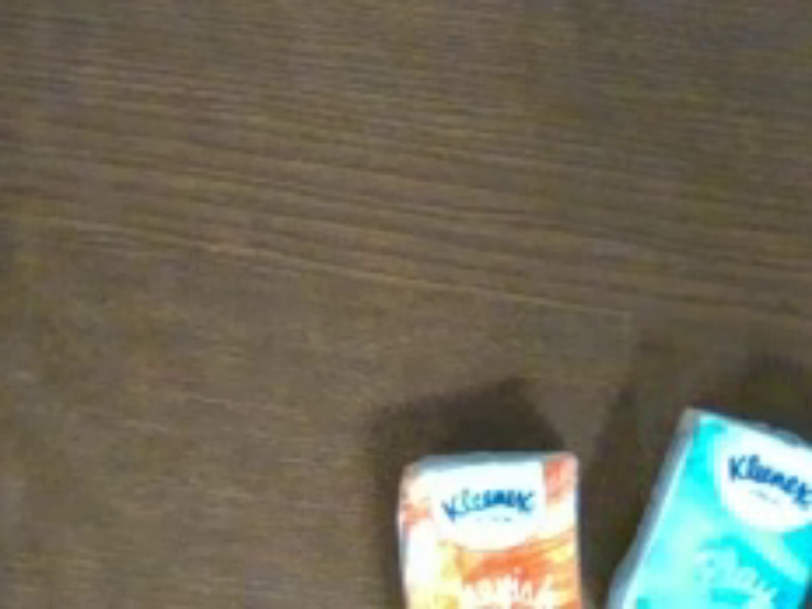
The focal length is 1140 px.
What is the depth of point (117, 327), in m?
0.374
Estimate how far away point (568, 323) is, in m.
0.368
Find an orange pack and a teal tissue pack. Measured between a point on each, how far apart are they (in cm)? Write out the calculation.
Orange pack: pixel (488, 505), depth ~ 34.4 cm
Teal tissue pack: pixel (750, 495), depth ~ 33.8 cm
Gap across the image ~ 7.8 cm
Depth gap = 34.4 - 33.8 = 0.6 cm
Total distance = sqrt(gap across the image**2 + depth gap**2) = sqrt(7.8**2 + 0.6**2) = 7.8 cm
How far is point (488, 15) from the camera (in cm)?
36.4
